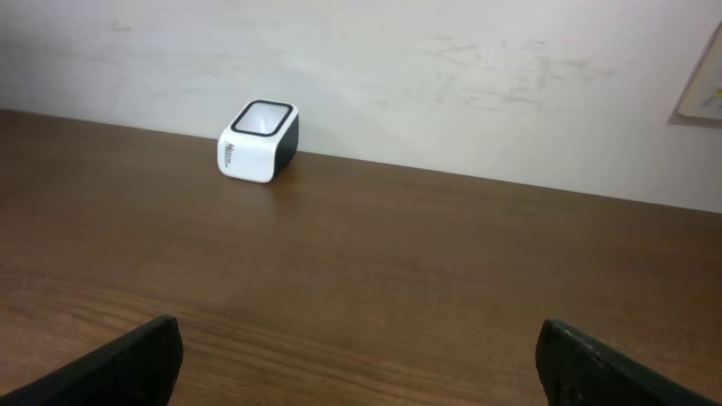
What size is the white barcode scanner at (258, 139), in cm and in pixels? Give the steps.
Real size ≈ 12.2 cm
Endpoints: (221, 134), (297, 146)
Size in pixels = sqrt((297 - 221)^2 + (146 - 134)^2) = 77 px
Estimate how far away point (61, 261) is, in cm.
36.1
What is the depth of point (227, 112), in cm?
65.2
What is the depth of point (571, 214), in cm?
52.9
